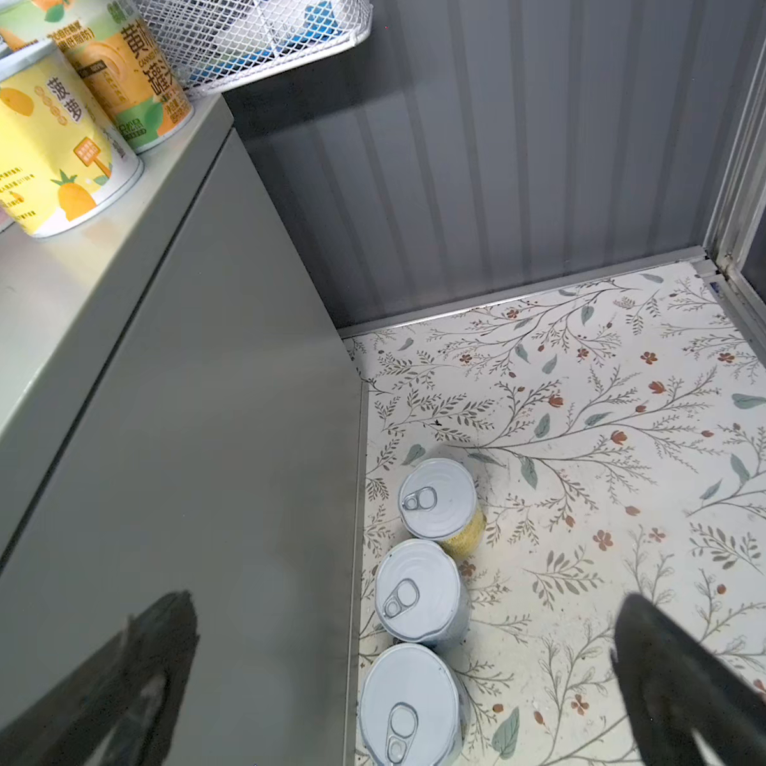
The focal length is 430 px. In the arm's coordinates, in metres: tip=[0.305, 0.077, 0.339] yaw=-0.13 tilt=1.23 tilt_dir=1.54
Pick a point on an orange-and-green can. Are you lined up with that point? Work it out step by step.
Orange-and-green can: at (101, 33)
Going straight down, the gripper lands at: (511, 743)
Gap right in the picture ≈ -0.149 m
Gap up in the picture ≈ 0.267 m
Picture right, in the arm's axes = (cos(yaw), sin(yaw)) = (cos(-0.13), sin(-0.13)) = (0.992, -0.130)
Picture up, in the arm's axes = (-sin(yaw), cos(yaw)) = (0.130, 0.992)
Move = gap right · picture right + gap up · picture up = -0.149 · (0.992, -0.130) + 0.267 · (0.130, 0.992) = (-0.113, 0.284) m
Target = tip + move = (0.305, 0.077) + (-0.113, 0.284) = (0.192, 0.361) m
Distance to move = √((-0.113)² + 0.284²) = 0.306 m
Lined up (within 0.02 m)? 0.306 ≥ 0.02, so no
